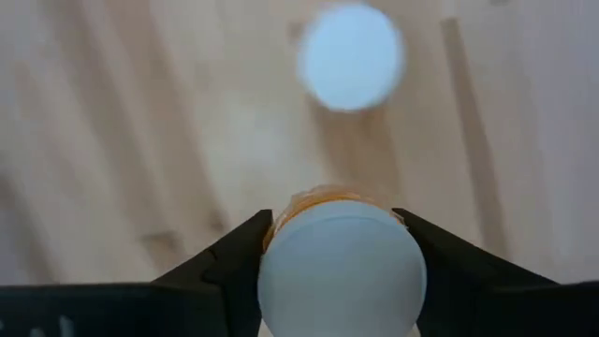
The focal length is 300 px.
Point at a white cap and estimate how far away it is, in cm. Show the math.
Position in the image: (342, 279)
Endpoints: (260, 269), (425, 269)
Span in pixels = 425 − 260 = 165 px
True span ≈ 4.0 cm
Distance from the camera = focal length × true span ÷ span in pixels = 300 × 4.0 ÷ 165 = 7.3 cm
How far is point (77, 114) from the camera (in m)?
0.232
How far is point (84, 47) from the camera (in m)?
0.218
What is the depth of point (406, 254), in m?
0.073
